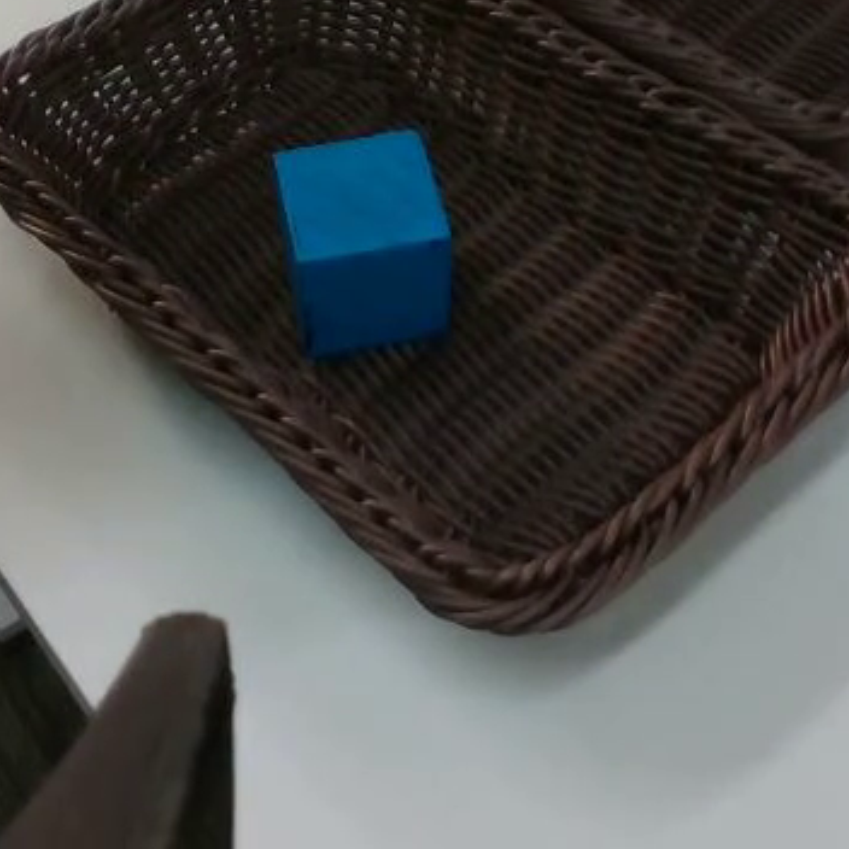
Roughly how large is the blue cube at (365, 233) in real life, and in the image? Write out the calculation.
Real size ~ 6.8 cm
Edges: (349, 139), (385, 344)
Size in the image = sqrt((385 - 349)**2 + (344 - 139)**2) = 208 px
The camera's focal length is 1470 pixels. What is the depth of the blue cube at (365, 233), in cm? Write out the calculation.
Distance from the camera = focal length * real size / size in the image = 1470 * 6.8 / 208 = 48.1 cm
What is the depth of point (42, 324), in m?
0.517
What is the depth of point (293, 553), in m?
0.449
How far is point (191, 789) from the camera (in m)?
0.084
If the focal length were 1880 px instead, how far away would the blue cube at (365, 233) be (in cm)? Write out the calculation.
Distance from the camera = focal length * real size / size in the image = 1880 * 6.8 / 208 = 61.5 cm
